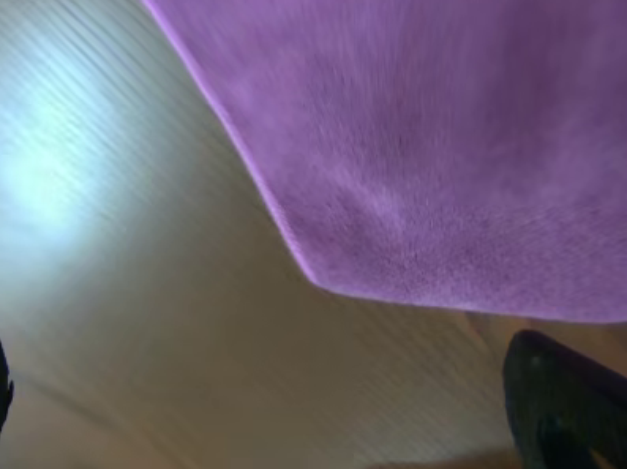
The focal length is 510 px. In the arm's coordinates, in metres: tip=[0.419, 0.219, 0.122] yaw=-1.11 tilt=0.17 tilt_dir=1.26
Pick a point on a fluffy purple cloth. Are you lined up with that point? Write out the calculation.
Fluffy purple cloth: pixel (471, 62)
Going straight down, the gripper lands at: (287, 176)
Error right in the image ≈ 0.067 m
Error up in the image ≈ 0.048 m
Image right, in the arm's axes = (cos(yaw), sin(yaw)) = (cos(-1.11), sin(-1.11)) = (0.445, -0.896)
Image up, in the arm's axes = (-sin(yaw), cos(yaw)) = (0.896, 0.445)
Move = error right × image right + error up × image up = 0.067 × (0.445, -0.896) + 0.048 × (0.896, 0.445) = (0.073, -0.039) m
Target = tip + move = (0.419, 0.219) + (0.073, -0.039) = (0.492, 0.180) m
Distance to move = √(0.073² + (-0.039)²) = 0.083 m
Lined up (within 0.02 m)? 0.083 ≥ 0.02, so no
